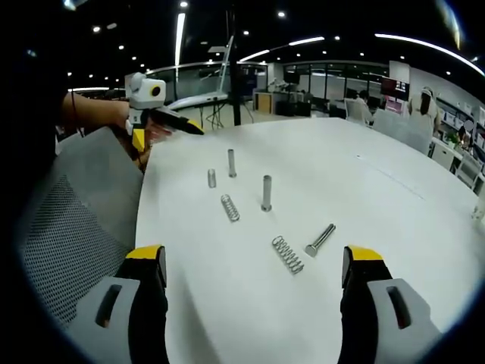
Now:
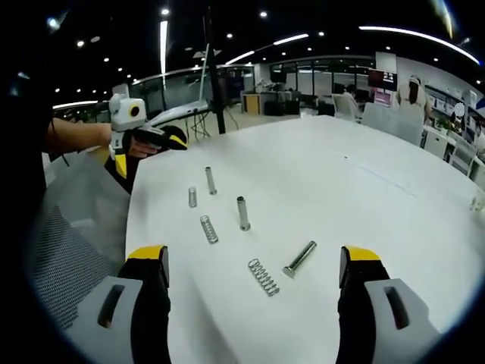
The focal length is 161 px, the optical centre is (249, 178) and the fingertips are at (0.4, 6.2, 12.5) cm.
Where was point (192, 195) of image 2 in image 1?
[212, 176]
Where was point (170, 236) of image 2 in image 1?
[186, 216]
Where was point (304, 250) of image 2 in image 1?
[325, 231]
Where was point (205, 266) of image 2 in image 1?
[226, 244]
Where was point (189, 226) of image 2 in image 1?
[209, 205]
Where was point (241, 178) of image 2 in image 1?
[259, 165]
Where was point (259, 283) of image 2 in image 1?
[283, 261]
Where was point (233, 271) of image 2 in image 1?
[255, 248]
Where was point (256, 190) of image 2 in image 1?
[275, 176]
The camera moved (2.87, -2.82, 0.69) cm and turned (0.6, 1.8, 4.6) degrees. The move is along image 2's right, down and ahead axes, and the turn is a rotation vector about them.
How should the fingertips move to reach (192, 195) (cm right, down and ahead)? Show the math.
Match in image 1: (212, 176)
Lens distortion: too large to triangulate
Estimated depth ≈ 31.2 cm
Right of the camera ≈ -11.6 cm
Down from the camera ≈ 3.4 cm
Offset = (right, down, depth) - fingertips = (-11.6, 3.4, 31.2) - (0.4, 6.2, 12.5) = (-12.0, -2.8, 18.7) cm
Between the fingers? no
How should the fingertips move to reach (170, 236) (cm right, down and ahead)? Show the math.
Match in image 1: (186, 216)
Lens distortion: too large to triangulate
Estimated depth ≈ 23.0 cm
Right of the camera ≈ -13.2 cm
Down from the camera ≈ 9.6 cm
Offset = (right, down, depth) - fingertips = (-13.2, 9.6, 23.0) - (0.4, 6.2, 12.5) = (-13.6, 3.4, 10.5) cm
Between the fingers? no
